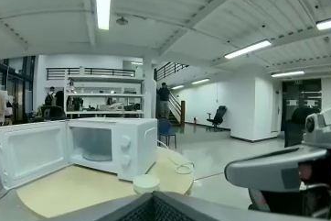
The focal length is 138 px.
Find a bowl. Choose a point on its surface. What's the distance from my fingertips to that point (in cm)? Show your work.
Where the fingertips would meet: at (161, 188), depth ≈ 11.0 cm
Bowl: at (145, 183), depth ≈ 48.8 cm
Forward = object depth - fingertip depth = 48.8 - 11.0 = 37.8 cm
Right of the fingertips ≈ -3.1 cm
Down from the fingertips ≈ 16.7 cm
Distance = √(forward² + right² + down²) = √(37.8² + (-3.1)² + 16.7²) = 41.4 cm
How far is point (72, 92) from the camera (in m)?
2.99
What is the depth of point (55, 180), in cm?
52.6
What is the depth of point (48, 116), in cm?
132.2
